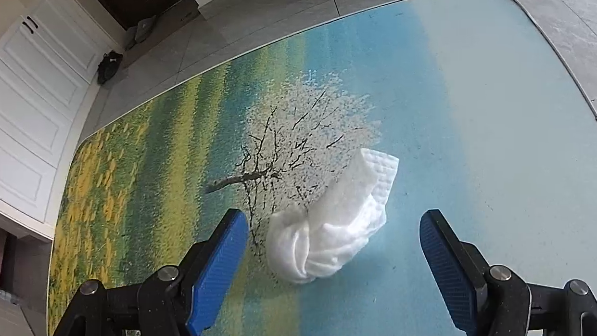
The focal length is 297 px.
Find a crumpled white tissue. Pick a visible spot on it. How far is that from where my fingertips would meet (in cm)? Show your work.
Where the fingertips would meet: pixel (336, 219), depth ≈ 12.9 cm
Crumpled white tissue: pixel (334, 236), depth ≈ 11.9 cm
Forward = object depth - fingertip depth = 11.9 - 12.9 = -1.0 cm
Right of the fingertips ≈ -0.1 cm
Down from the fingertips ≈ 0.4 cm
Straight-line distance = sqrt(forward^2 + right^2 + down^2) = sqrt((-1.0)^2 + (-0.1)^2 + 0.4^2) = 1.1 cm
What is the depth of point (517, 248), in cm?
11.1
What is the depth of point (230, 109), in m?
0.225
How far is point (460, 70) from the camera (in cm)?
17.0
